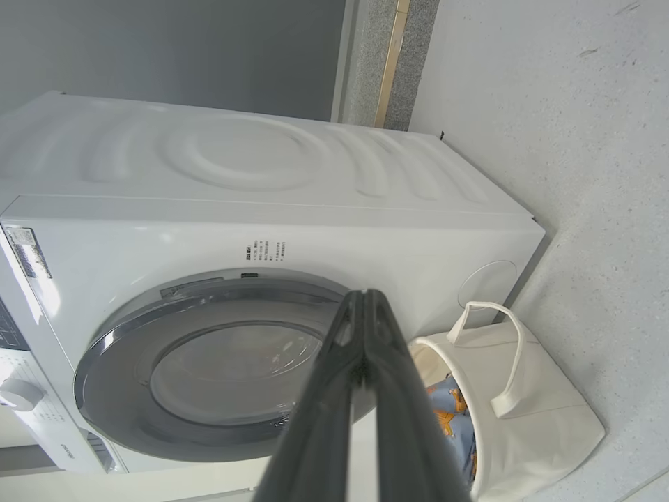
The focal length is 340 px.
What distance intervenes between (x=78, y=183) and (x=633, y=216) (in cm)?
70.0

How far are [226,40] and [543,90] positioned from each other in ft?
2.58

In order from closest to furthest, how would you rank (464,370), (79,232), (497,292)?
(79,232), (464,370), (497,292)

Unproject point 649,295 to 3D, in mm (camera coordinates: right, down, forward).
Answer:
(394, 57, 393)

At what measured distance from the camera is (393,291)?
521 millimetres

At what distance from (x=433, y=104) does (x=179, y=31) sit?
0.69 m

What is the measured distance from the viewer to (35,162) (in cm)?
44.9

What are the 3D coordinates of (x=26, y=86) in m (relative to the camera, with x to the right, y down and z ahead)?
(-0.754, -0.404, 0.867)

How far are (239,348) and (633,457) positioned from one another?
1.859 ft

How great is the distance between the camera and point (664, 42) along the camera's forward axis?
1.263ft

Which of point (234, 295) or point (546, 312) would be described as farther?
point (546, 312)

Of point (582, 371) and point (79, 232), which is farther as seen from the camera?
point (582, 371)

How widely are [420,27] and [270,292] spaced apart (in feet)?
2.77

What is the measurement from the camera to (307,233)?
0.44 metres

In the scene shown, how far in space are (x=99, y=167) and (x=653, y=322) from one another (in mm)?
724

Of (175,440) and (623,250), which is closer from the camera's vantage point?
(623,250)

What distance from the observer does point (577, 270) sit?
50.2 centimetres

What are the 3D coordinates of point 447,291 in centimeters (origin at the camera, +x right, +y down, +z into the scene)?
(18.0, 6.6, 54.1)

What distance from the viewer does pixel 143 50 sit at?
0.90 meters

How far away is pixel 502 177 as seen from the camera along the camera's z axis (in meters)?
0.69

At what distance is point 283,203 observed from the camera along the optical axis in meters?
0.47

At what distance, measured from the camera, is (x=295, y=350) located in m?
0.59

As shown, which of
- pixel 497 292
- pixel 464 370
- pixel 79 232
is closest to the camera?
pixel 79 232
